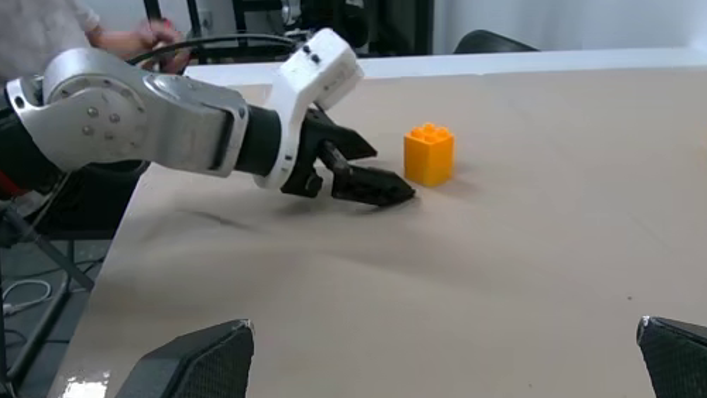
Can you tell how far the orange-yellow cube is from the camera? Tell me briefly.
Looks like 45.3 cm.

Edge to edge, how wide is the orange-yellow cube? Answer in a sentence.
It measures about 4.0 cm.

